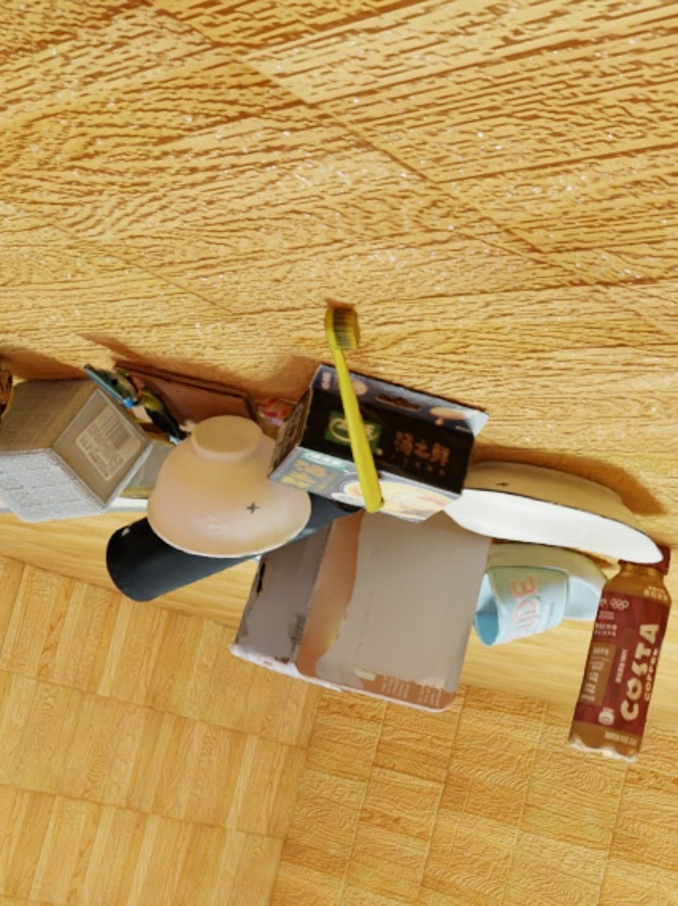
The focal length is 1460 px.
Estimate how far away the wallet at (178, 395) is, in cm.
106.9
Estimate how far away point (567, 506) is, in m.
1.041
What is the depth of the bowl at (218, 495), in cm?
102.9
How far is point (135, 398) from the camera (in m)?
1.028
